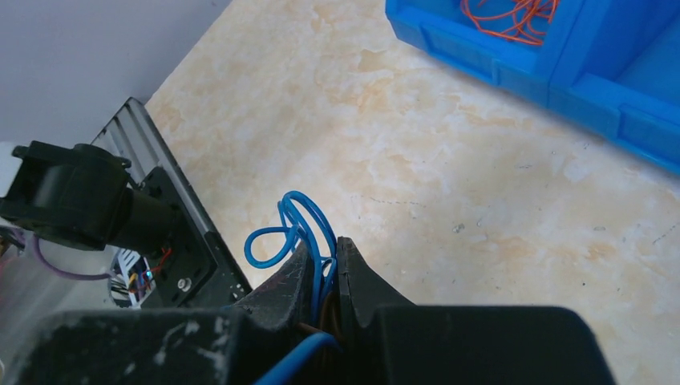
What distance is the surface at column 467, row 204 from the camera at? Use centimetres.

Close to 26.0 centimetres.

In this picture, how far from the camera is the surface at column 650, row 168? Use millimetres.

214 millimetres.

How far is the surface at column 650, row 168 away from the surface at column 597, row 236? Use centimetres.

Just about 5.4 centimetres.

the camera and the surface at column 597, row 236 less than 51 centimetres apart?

Yes.

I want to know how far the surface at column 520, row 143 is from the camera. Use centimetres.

I'd estimate 25.7 centimetres.

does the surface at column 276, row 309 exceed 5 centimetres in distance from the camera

Yes.

